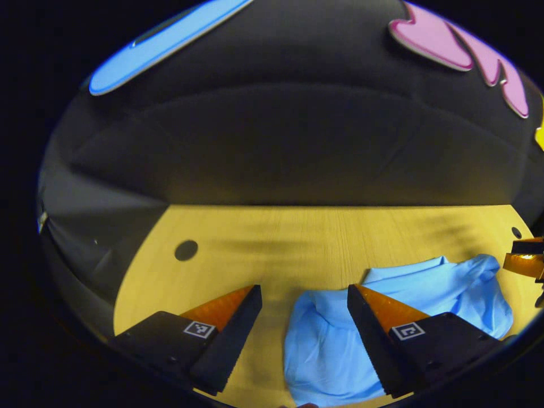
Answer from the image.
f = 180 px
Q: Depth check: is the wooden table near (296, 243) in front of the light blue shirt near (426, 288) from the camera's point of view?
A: no
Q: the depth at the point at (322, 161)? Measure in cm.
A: 22.8 centimetres
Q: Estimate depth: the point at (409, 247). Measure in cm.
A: 25.2 centimetres
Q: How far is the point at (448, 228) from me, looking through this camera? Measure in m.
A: 0.252 metres
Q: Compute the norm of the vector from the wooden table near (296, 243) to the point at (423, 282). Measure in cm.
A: 23.7 centimetres
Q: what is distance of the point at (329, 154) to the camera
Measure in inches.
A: 8.4 inches
